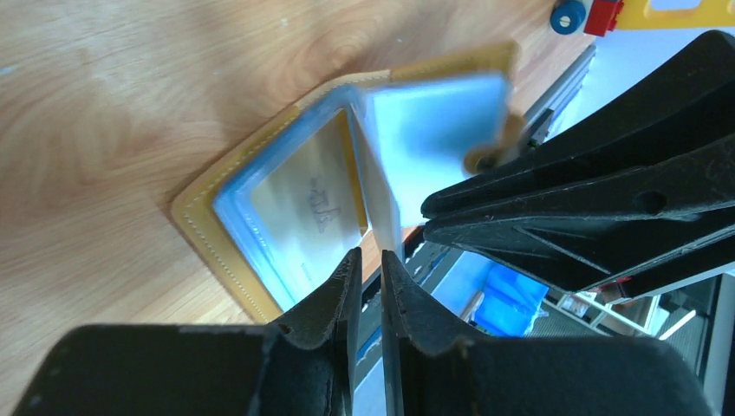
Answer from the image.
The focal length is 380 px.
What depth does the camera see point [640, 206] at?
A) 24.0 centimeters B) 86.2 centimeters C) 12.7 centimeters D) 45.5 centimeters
C
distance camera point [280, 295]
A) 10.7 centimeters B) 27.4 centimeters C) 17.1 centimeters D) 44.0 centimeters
C
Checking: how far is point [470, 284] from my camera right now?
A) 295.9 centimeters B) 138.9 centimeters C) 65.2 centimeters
C
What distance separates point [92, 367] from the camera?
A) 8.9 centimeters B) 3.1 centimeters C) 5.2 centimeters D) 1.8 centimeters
B
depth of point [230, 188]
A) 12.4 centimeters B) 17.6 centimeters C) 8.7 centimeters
A
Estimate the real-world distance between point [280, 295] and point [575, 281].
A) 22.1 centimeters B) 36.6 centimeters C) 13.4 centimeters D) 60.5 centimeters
C
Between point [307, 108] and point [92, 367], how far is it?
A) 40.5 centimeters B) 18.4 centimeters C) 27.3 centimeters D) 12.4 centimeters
D
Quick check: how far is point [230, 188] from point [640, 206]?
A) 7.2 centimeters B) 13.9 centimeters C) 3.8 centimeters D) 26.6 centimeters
B
